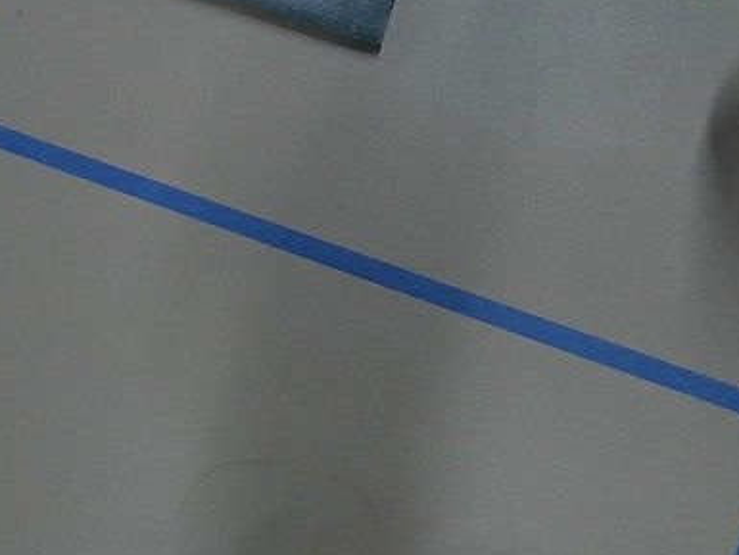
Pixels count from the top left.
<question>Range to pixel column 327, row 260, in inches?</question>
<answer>15.2 inches</answer>
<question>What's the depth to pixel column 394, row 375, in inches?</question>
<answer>15.0 inches</answer>
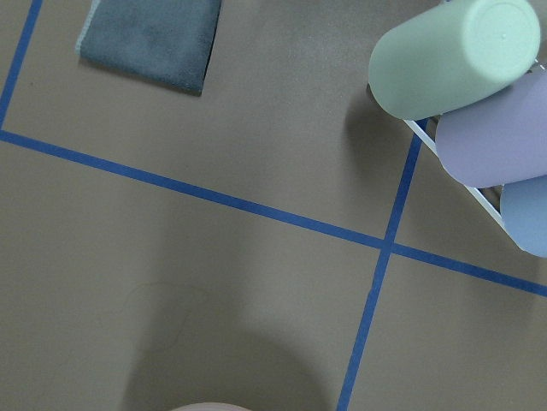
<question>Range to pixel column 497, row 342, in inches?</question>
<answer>14.9 inches</answer>
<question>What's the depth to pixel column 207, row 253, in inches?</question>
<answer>15.0 inches</answer>
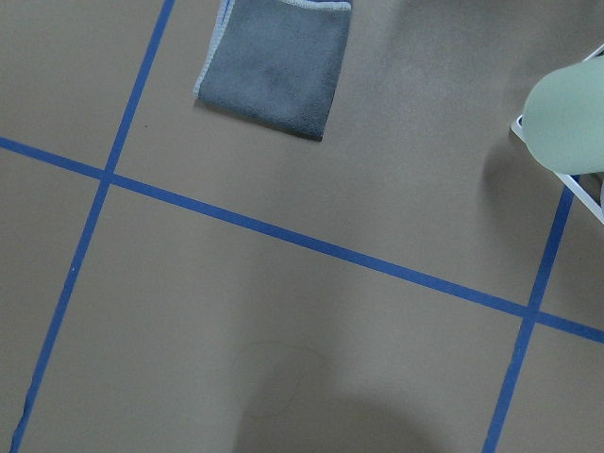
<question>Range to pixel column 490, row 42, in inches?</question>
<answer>15.1 inches</answer>
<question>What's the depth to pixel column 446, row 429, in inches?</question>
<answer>14.4 inches</answer>
